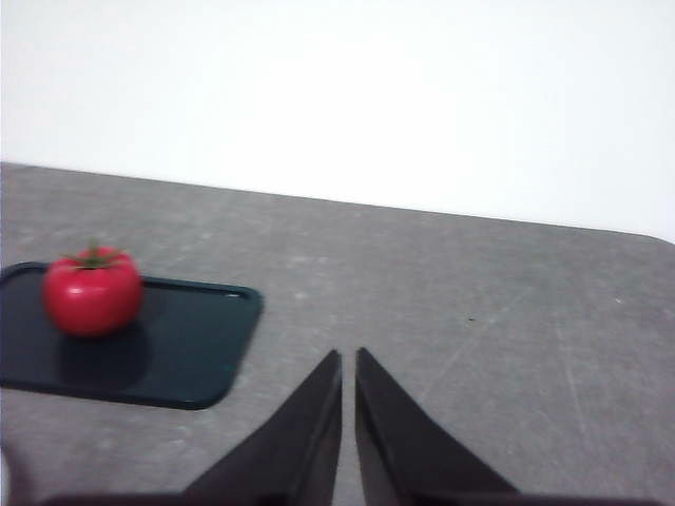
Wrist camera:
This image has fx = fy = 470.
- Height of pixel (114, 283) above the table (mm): 59
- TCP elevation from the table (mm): 211
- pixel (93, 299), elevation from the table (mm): 53
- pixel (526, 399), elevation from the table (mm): 0
